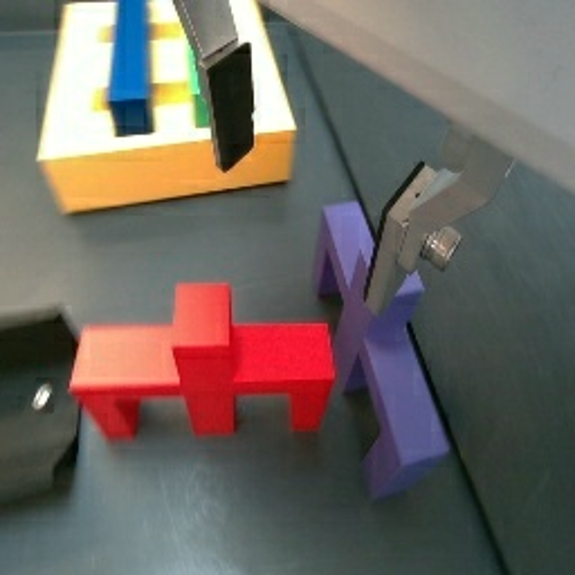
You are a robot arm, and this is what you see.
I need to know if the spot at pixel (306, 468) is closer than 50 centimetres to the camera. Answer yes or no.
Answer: Yes
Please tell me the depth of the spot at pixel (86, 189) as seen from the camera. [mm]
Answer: 332
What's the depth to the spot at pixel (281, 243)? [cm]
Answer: 35.1
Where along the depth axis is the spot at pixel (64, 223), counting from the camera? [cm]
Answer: 34.0
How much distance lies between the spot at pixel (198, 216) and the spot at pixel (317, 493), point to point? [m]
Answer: 0.227
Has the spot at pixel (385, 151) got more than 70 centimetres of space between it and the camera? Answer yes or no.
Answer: No
